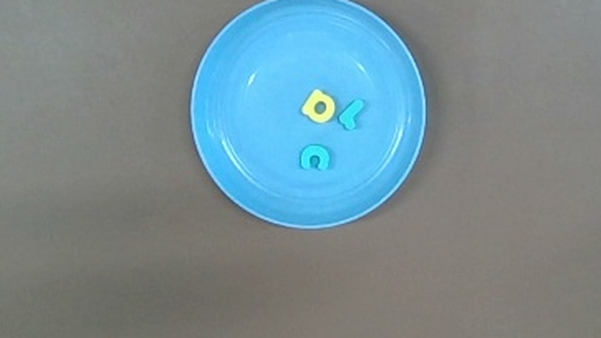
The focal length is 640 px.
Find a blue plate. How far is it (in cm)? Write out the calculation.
Position in the image: (300, 43)
Edges: (191, 111), (424, 111)
Size in pixels = 424 - 191 = 233 px
Actual size ~ 19.7 cm
Depth = focal length * actual size / size in pixels = 640 * 19.7 / 233 = 54.1 cm
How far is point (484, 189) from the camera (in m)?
0.565
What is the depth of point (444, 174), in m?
0.565
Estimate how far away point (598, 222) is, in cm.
56.5
